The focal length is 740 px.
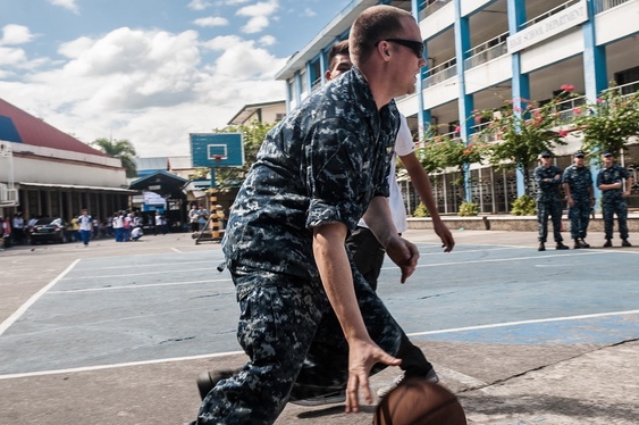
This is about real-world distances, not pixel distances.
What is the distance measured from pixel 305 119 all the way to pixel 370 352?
2.30 ft

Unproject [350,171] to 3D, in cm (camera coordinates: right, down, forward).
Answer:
(9, -12, 210)

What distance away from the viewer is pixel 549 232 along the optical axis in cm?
1837

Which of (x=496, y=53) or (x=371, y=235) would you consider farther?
(x=496, y=53)

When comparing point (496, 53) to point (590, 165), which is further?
point (496, 53)

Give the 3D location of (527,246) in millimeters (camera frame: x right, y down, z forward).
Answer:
(4255, 684, 14923)

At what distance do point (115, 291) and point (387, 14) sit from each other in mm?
8578

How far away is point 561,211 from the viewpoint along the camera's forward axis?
13.2 m

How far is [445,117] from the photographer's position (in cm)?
3737

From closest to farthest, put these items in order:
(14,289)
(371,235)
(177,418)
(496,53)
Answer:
(177,418) < (371,235) < (14,289) < (496,53)

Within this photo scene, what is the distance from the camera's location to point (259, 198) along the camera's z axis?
233 cm

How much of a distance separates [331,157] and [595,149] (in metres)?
18.8

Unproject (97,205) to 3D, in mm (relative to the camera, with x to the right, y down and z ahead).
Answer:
(-17354, -638, 59849)

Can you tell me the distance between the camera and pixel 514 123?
20.9 m

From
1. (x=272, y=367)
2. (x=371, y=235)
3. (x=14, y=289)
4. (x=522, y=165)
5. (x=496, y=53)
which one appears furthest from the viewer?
(x=496, y=53)

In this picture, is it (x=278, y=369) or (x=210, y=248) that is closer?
(x=278, y=369)

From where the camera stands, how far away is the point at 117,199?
63.4 m

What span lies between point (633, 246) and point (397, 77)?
11874mm

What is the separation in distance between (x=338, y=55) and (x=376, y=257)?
3.97ft

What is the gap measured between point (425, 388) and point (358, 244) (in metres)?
2.11

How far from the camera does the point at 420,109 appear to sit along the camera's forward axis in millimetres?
36467

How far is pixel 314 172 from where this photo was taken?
210 cm

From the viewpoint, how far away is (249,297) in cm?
224
